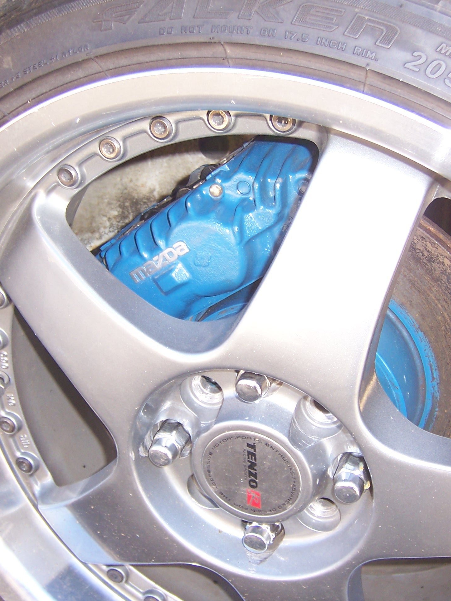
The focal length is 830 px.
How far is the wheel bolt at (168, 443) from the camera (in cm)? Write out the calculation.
Edge pixels: (181, 424), (154, 464)
Physical size ≈ 3.1 cm
Size in the image = √((181 - 154)² + (464 - 424)²) = 48 px
Distance = focal length · physical size / size in the image = 830 · 3.1 / 48 = 53.6 cm
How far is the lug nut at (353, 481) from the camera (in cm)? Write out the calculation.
Edge pixels: (350, 452), (350, 503)
Physical size ≈ 3.0 cm
Size in the image = 503 - 452 = 51 px
Distance = focal length · physical size / size in the image = 830 · 3.0 / 51 = 48.8 cm
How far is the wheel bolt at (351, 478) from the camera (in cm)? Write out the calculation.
Edge pixels: (351, 452), (351, 503)
Physical size ≈ 2.9 cm
Size in the image = 503 - 452 = 51 px
Distance = focal length · physical size / size in the image = 830 · 2.9 / 51 = 47.2 cm
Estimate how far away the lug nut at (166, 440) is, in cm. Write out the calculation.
Edge pixels: (181, 424), (153, 464)
Physical size ≈ 3.1 cm
Size in the image = √((181 - 153)² + (464 - 424)²) = 49 px
Distance = focal length · physical size / size in the image = 830 · 3.1 / 49 = 52.5 cm
